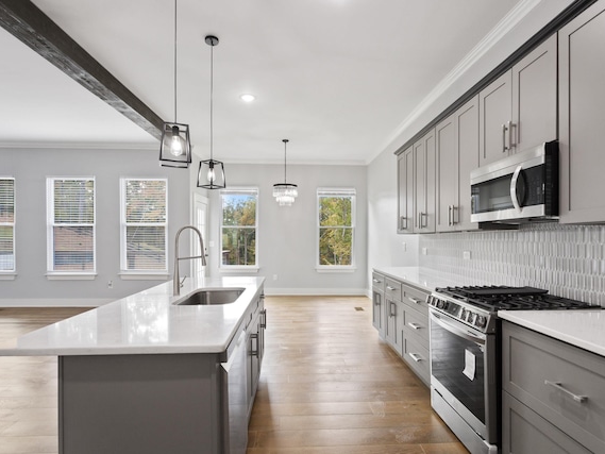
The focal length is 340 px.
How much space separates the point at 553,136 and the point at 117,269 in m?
6.65

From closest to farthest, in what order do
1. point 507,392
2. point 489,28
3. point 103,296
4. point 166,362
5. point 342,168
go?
point 166,362 < point 507,392 < point 489,28 < point 103,296 < point 342,168

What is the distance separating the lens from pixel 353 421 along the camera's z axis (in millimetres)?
2462

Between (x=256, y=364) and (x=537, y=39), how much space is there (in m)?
2.80

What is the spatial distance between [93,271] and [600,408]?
7048 mm

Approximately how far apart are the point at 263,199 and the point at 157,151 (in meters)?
2.30

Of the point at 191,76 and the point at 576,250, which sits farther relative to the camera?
the point at 191,76

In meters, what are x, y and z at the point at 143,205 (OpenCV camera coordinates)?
(-3.00, -0.40, 6.36)

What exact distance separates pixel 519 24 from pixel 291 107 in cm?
253

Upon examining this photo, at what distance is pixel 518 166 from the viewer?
199 centimetres

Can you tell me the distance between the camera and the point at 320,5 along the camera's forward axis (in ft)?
7.84

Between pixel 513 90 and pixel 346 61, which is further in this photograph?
pixel 346 61

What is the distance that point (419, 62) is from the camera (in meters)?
3.19

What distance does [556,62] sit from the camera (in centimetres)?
179

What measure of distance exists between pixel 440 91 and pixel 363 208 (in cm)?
399

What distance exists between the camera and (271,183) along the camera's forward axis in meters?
7.46

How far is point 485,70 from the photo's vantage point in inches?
117

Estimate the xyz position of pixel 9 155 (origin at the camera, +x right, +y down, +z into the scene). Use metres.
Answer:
(-5.35, -1.30, 6.17)

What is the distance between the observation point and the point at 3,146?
20.2ft

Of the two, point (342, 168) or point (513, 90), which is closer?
point (513, 90)

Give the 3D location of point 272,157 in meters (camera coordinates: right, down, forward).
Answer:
(-0.63, -1.47, 7.19)

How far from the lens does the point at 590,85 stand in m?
1.59

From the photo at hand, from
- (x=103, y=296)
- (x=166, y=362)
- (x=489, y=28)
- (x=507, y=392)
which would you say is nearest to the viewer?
(x=166, y=362)
